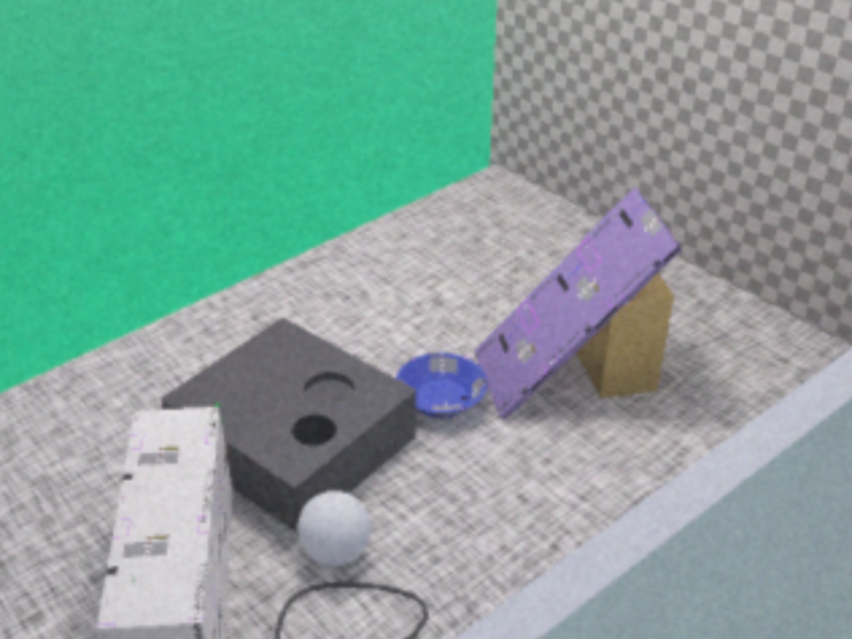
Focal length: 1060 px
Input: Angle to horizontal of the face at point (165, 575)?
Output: 0 degrees
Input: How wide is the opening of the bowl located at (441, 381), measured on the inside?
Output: 9.1 cm
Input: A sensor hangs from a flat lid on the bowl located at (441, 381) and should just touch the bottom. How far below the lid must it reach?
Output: 2.3 cm
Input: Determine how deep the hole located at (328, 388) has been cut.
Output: 1.1 cm
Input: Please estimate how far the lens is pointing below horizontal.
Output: 38 degrees
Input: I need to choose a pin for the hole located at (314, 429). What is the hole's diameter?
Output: 4.4 cm
